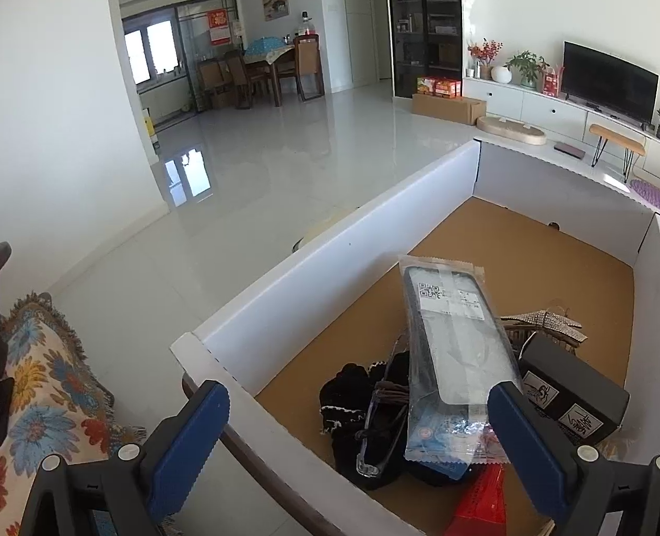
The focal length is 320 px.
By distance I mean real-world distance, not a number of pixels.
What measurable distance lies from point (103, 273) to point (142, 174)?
0.659 metres

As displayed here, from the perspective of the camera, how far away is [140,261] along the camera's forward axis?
162.5cm

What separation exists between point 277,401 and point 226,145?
121.35 inches

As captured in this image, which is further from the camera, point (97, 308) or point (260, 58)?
point (260, 58)

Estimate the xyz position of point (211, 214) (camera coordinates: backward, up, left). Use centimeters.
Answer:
(-185.9, 33.2, 72.7)

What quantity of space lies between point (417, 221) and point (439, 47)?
10.352ft

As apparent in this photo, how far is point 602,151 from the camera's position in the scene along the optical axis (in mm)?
1754

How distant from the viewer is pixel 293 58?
347.1 cm

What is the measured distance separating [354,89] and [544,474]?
4822mm

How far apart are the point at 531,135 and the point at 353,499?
8.941ft

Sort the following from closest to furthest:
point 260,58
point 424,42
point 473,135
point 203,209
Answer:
point 203,209 → point 473,135 → point 424,42 → point 260,58

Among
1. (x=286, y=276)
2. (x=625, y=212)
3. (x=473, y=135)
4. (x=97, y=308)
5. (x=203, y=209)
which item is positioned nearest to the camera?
(x=286, y=276)

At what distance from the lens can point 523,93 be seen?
2.107 m

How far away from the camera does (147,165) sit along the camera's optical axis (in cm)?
175.5

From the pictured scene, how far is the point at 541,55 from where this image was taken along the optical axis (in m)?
1.887

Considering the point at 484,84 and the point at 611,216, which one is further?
the point at 484,84

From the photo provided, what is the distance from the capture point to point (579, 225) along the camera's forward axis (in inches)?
14.26

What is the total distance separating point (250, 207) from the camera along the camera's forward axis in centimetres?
182.7

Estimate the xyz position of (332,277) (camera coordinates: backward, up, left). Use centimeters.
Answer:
(-29.2, -0.9, -0.2)

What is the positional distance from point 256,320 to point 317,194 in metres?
1.627

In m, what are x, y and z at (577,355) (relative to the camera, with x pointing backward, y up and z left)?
(-0.231, -0.079, -0.234)

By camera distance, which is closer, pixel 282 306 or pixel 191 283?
pixel 282 306

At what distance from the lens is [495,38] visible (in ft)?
6.942
